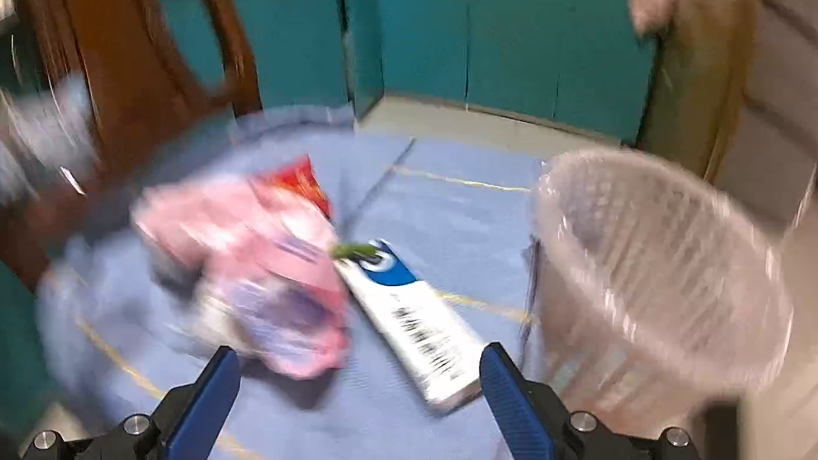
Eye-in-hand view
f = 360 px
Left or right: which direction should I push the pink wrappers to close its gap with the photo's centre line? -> right
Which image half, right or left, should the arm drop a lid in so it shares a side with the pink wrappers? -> left
